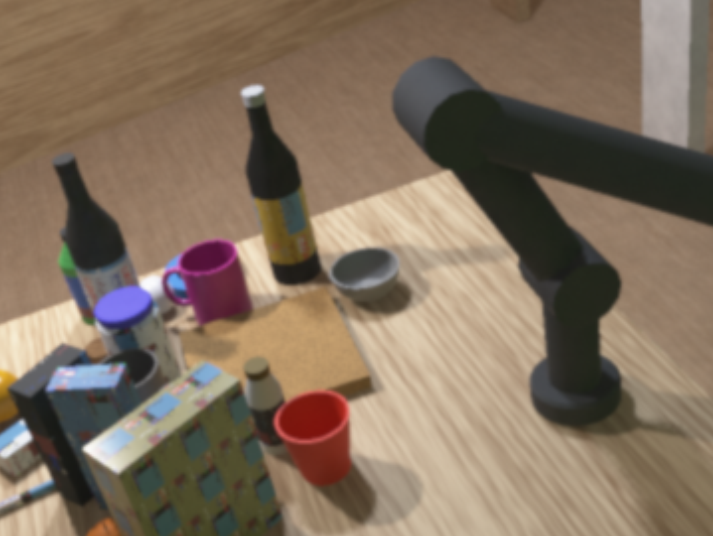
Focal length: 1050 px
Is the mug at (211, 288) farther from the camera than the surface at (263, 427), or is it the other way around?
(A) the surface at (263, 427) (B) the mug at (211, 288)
B
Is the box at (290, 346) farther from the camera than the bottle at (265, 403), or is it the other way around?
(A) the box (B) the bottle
A
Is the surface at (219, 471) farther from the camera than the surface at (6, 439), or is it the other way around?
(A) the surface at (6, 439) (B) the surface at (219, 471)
A
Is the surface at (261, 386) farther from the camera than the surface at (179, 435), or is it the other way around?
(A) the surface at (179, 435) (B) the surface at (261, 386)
B
